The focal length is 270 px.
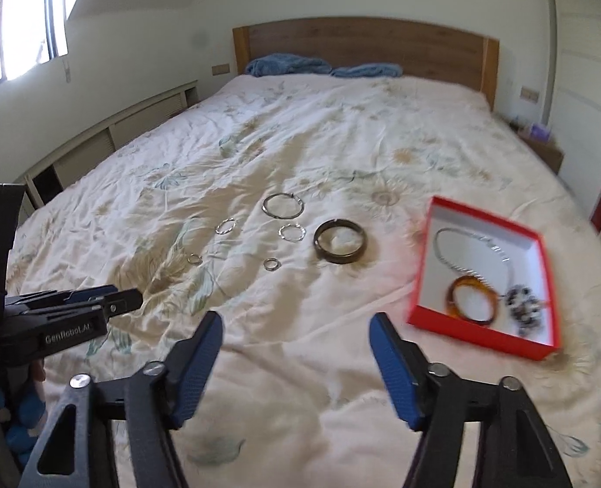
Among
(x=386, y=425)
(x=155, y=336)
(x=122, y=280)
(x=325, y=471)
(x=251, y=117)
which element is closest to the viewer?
(x=325, y=471)

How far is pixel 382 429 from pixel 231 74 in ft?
7.517

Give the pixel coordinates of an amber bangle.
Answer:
(471,298)

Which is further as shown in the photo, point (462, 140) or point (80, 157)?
point (80, 157)

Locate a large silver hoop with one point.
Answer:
(283, 204)

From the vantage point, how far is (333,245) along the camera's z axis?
1.206 feet

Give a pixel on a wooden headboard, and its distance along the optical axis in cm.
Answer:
(367, 50), 137.2 cm

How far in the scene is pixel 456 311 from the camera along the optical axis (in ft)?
0.866

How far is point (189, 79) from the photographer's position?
1788mm

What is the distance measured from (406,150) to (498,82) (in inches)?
60.36

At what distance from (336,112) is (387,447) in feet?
3.084

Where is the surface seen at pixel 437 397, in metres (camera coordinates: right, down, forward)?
(0.042, 0.046, 0.064)

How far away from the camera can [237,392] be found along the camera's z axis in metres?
0.216

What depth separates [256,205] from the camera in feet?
1.504

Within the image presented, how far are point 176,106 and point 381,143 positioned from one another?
1844 millimetres

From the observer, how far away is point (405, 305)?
0.289 meters

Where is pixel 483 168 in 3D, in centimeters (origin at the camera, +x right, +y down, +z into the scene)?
(45.1, -18.7, 53.1)

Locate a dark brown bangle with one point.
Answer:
(341,240)

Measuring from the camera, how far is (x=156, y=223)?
1.358 feet

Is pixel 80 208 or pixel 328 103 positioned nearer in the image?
pixel 80 208

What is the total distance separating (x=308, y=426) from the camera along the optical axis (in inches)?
7.94

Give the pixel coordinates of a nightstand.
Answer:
(539,149)

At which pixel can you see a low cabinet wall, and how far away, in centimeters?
(115, 133), 129.9 centimeters
